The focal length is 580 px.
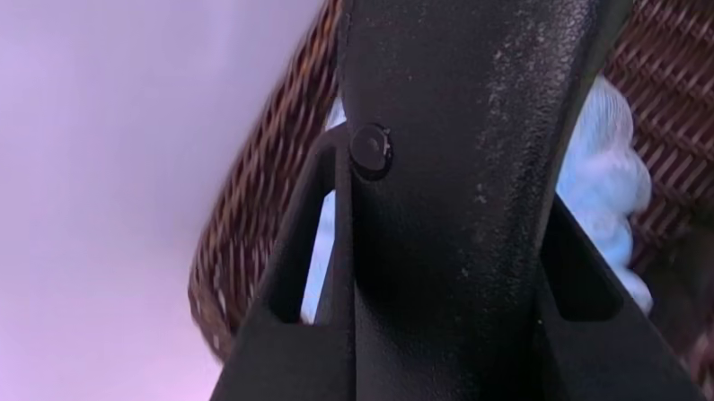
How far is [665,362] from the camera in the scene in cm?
7.3

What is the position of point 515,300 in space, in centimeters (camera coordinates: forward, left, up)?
(8.3, -2.3, -1.4)

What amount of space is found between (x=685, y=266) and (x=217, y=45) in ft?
0.676

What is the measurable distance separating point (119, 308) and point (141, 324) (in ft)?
0.059

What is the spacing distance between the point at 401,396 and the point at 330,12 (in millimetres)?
188

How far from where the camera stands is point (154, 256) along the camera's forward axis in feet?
0.983

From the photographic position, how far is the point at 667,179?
0.237m

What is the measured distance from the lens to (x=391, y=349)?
97 mm

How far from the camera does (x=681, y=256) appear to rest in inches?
8.42

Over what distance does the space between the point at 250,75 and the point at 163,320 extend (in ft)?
0.498

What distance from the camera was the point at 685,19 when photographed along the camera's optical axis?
23.9 centimetres

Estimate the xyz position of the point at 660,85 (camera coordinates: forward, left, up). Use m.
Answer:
(0.241, -0.130, 0.049)

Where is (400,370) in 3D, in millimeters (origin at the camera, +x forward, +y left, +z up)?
(96, -7, -28)

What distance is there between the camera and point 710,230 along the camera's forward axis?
0.674 feet

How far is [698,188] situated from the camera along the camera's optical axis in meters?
0.232

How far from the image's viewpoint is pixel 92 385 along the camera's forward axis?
335 millimetres
